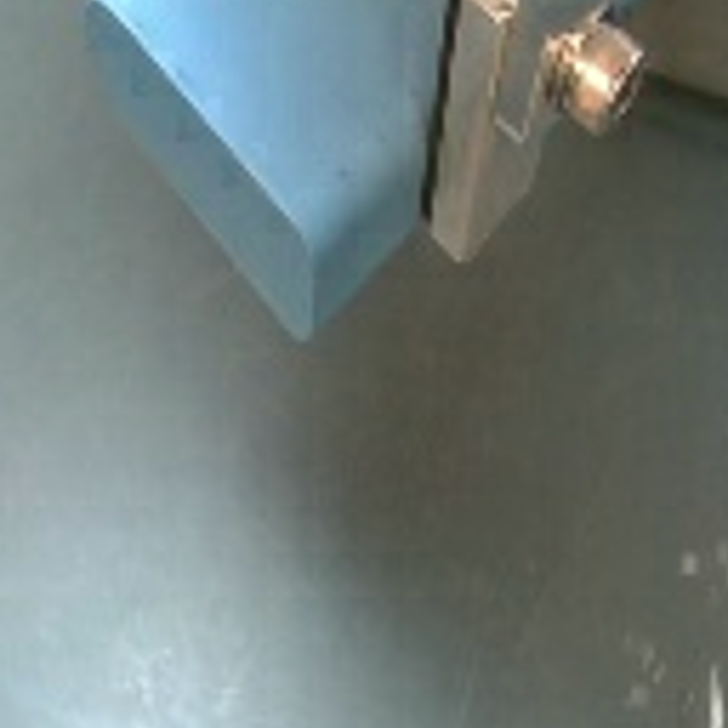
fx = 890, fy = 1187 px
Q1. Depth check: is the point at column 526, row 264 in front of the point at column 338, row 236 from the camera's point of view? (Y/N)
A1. N

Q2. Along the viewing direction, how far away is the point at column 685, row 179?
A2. The depth is 26.0 centimetres.

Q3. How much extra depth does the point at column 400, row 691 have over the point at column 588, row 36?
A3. Approximately 9.5 centimetres.

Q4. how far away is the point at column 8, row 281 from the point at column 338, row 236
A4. I get 15.6 centimetres.

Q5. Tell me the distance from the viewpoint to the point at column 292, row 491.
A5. The camera is 22.0 centimetres from the point at column 292, row 491.

